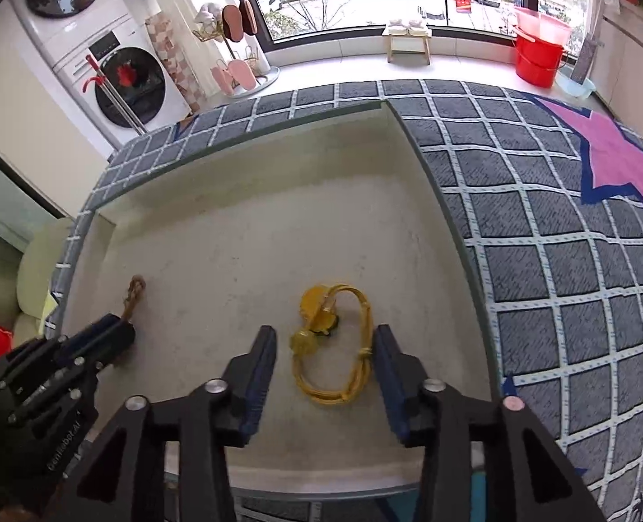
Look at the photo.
[INFO] distance from camera to pixel x=249, y=408 (mm): 71
[INFO] est. distance pixel x=199, y=373 to pixel x=306, y=385 (mm): 66
[INFO] pixel x=249, y=408 to pixel x=506, y=305 dist (mm): 129
[INFO] nearest pick (pixel x=506, y=305, pixel x=212, y=93): pixel x=506, y=305
[INFO] pixel x=306, y=385 depth estimate (mm): 124
[INFO] far object pixel x=156, y=219 vs pixel x=199, y=373: pixel x=156, y=219
[INFO] estimated depth of pixel x=272, y=210 (mm): 181
